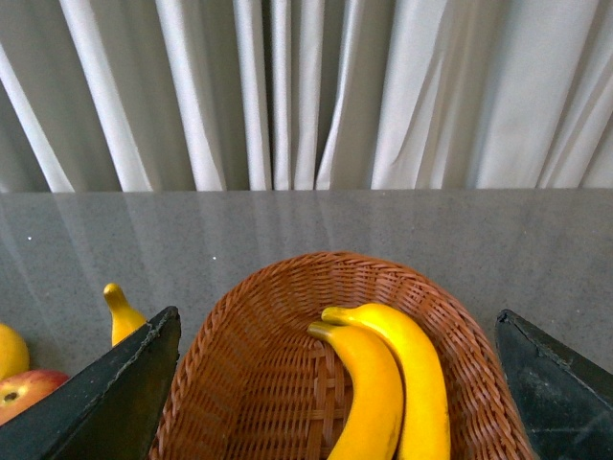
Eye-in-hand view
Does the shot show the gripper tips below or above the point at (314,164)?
The gripper tips appear below the point at (314,164) in the shot.
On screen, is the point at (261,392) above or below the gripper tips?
In the image, the point at (261,392) is below the gripper tips.
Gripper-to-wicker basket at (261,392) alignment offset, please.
Move 1.9 in left and 8.5 in down to align with the wicker basket at (261,392).
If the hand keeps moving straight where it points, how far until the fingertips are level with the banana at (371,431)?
Around 3.1 in forward.
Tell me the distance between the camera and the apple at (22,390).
10.9 in.
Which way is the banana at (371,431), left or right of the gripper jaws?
The answer is right.
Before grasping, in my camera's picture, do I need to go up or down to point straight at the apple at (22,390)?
That's a move down.
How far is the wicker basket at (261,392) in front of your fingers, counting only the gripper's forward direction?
About 5.6 in.
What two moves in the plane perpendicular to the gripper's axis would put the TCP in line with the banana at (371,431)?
Aligning the claw with the banana at (371,431) in the gripper's frame takes 1.4 in right and 6.9 in down.
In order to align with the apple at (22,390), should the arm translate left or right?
Going by the photo, left.
